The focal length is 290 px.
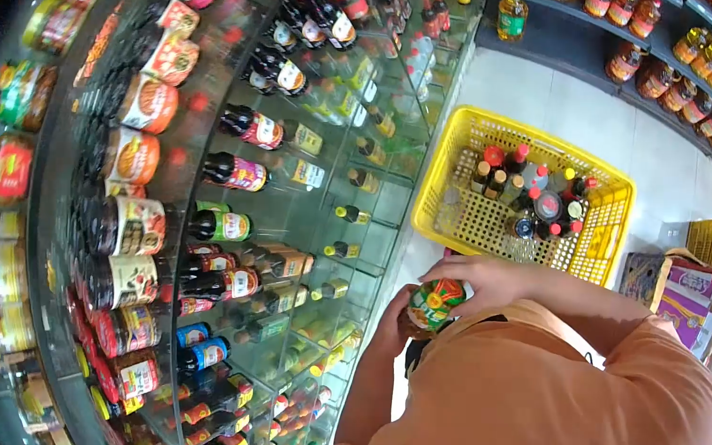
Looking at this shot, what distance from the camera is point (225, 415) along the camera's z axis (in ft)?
1.88

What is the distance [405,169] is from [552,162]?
2.236 feet

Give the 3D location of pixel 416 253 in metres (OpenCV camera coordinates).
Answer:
(0.333, 0.168, 1.577)

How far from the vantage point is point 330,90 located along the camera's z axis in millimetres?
720

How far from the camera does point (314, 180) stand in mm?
863

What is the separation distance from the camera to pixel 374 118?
966 millimetres

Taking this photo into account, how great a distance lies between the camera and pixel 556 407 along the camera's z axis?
0.18m

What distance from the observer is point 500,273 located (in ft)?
1.20

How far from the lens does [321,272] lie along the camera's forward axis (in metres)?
1.38

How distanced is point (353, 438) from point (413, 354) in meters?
0.37

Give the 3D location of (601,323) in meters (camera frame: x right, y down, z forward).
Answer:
(0.318, 0.130, 0.264)

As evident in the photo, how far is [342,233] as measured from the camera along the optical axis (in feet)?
4.85

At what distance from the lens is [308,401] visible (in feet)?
3.76

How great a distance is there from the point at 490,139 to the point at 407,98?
0.38 meters

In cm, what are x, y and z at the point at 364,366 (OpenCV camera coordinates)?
(0.9, 25.2, 47.2)

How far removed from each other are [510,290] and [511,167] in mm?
565
